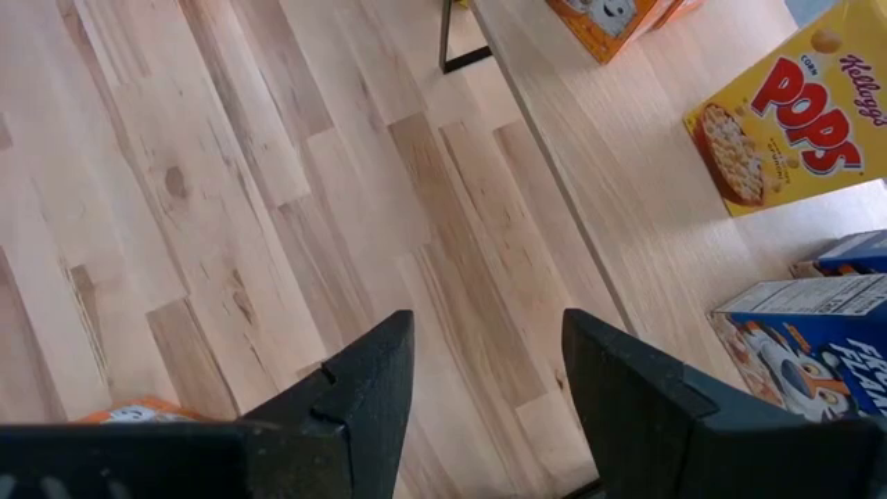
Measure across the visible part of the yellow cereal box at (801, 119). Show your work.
Physical size ≈ 7.3 cm
Edge pixels: (781, 45), (821, 191)
Size in the image = √((821 - 781)² + (191 - 45)²) = 151 px
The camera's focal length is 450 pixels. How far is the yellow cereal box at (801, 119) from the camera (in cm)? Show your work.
Distance from the camera = focal length × physical size / size in the image = 450 × 7.3 / 151 = 21.8 cm
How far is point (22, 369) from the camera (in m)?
0.382
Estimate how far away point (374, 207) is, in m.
0.418
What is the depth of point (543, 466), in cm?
40.0
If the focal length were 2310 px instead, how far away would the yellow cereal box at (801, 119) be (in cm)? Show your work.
Distance from the camera = focal length × physical size / size in the image = 2310 × 7.3 / 151 = 111.7 cm
